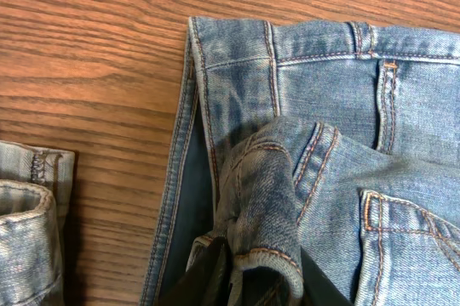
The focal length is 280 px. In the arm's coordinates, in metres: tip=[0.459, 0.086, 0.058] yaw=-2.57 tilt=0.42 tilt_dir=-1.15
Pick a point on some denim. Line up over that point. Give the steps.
Denim: pixel (29, 179)
Spot straight below the gripper: (249, 207)
Gap right in the image ≈ -0.110 m
Gap up in the image ≈ 0.018 m
Image right, in the arm's axes = (cos(yaw), sin(yaw)) = (cos(-2.57), sin(-2.57)) = (-0.841, -0.541)
Image up, in the arm's axes = (-sin(yaw), cos(yaw)) = (0.541, -0.841)
Move = gap right × image right + gap up × image up = -0.110 × (-0.841, -0.541) + 0.018 × (0.541, -0.841) = (0.102, 0.044) m
New position = tip + move = (0.459, 0.086) + (0.102, 0.044) = (0.561, 0.130) m
Distance to move = √(0.102² + 0.044²) = 0.111 m
Lined up already (within 0.02 m)? 0.111 ≥ 0.02, so no
